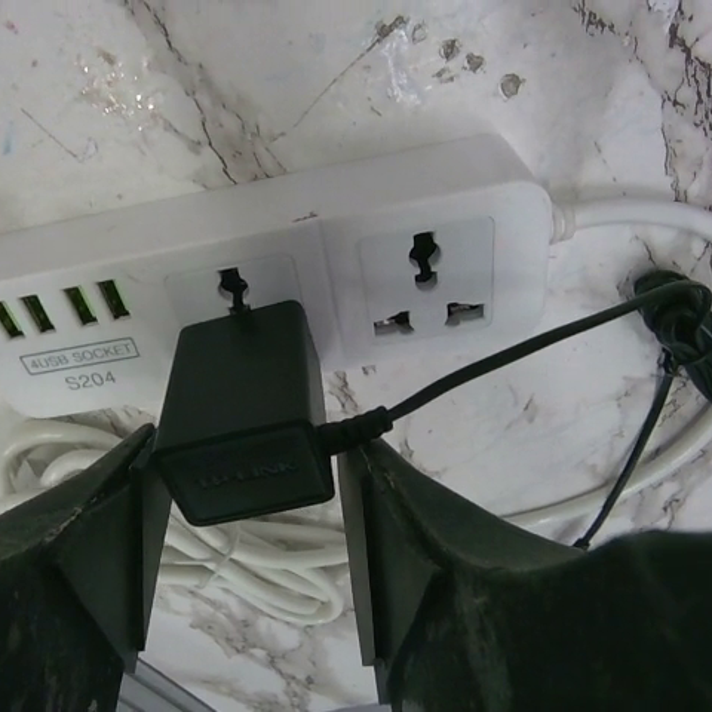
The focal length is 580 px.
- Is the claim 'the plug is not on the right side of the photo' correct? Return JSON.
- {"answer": "yes"}
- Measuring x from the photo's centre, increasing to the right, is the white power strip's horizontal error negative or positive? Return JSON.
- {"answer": "negative"}
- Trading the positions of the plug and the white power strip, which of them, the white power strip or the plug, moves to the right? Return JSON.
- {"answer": "the white power strip"}
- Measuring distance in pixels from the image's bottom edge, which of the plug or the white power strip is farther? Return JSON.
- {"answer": "the white power strip"}
